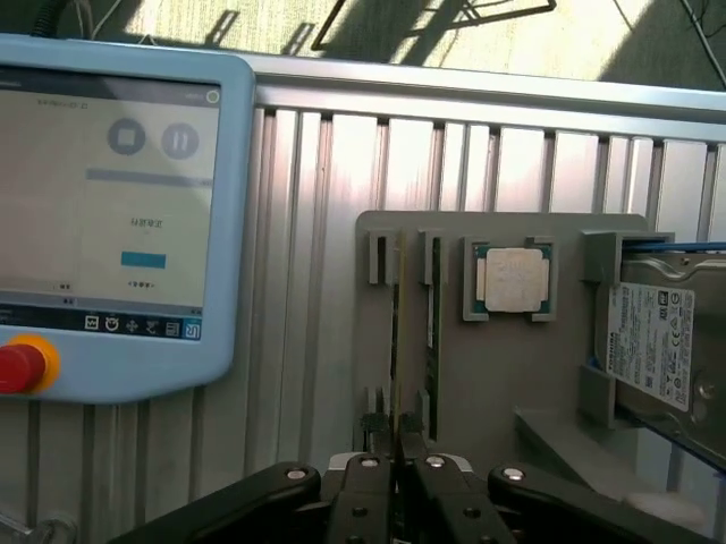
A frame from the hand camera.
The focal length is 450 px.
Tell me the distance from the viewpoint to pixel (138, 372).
about 27.9 cm

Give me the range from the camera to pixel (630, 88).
about 31.9 cm

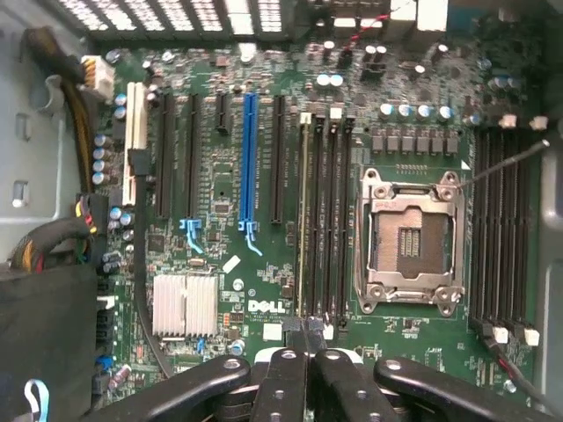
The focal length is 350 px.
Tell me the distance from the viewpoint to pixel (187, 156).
about 24.7 cm

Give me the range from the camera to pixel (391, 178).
about 24.9 cm

